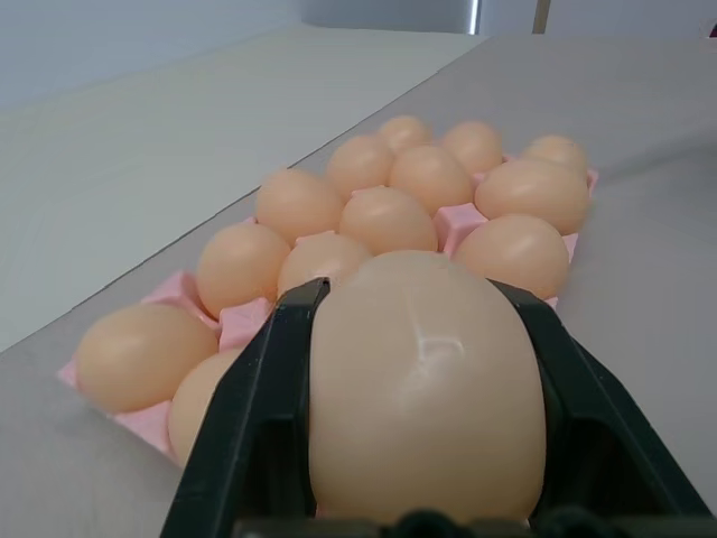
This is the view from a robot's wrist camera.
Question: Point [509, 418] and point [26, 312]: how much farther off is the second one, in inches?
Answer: 5.4 inches.

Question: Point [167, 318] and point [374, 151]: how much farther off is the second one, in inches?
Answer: 3.3 inches.

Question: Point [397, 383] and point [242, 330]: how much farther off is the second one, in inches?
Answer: 3.3 inches.

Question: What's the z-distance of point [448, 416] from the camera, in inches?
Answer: 2.3 inches.

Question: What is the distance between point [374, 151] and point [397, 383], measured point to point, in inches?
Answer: 7.0 inches.

